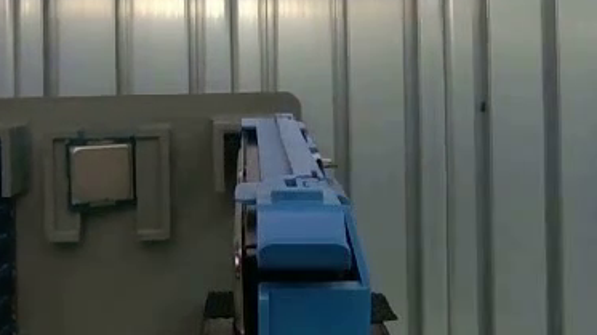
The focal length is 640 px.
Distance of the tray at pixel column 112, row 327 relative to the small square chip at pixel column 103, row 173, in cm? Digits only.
8
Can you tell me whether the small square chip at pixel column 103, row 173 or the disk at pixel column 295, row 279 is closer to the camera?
disk
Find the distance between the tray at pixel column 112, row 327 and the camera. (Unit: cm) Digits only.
34
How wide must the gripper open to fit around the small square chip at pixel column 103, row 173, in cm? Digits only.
3
